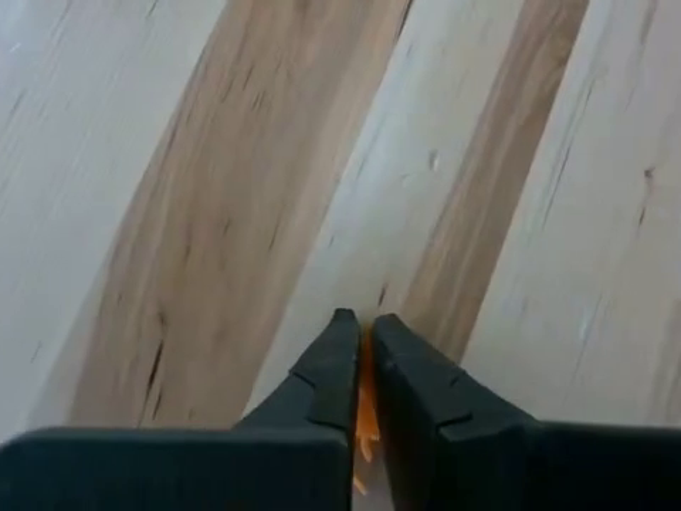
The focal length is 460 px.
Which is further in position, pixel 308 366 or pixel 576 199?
pixel 576 199

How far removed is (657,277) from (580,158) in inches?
1.19

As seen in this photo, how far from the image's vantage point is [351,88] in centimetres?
9.3

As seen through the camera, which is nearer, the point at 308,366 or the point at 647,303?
the point at 308,366

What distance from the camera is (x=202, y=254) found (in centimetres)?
8.9

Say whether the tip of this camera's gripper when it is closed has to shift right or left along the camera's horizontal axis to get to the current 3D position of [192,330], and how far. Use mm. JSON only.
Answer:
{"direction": "left", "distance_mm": 35}

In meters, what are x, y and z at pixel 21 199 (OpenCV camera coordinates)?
(-0.062, -0.011, 0.086)

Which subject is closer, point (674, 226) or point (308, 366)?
point (308, 366)

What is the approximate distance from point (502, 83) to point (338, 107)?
3.5 cm

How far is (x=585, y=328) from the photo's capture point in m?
0.097

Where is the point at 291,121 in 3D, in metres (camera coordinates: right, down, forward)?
(-0.010, -0.027, 0.092)

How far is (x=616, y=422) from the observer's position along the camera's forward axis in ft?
0.321

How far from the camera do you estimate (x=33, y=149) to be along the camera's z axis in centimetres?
8.6

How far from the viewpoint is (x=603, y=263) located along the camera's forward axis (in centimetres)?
9.8

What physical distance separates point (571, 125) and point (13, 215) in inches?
4.48

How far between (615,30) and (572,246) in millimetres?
47

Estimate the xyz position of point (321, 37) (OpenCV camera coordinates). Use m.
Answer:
(-0.004, -0.044, 0.093)

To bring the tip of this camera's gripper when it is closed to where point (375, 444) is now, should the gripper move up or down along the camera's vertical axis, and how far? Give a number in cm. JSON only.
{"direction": "down", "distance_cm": 1.8}

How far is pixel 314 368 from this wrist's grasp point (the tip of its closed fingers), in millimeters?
36

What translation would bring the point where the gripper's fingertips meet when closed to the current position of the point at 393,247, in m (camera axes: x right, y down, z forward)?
(0.005, -0.022, -0.016)

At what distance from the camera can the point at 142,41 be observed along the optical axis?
3.50 inches

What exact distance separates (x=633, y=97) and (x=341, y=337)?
80 mm

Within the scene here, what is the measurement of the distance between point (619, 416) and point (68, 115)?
128 millimetres

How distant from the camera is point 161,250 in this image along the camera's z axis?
89 millimetres

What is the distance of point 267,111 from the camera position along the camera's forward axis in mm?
91
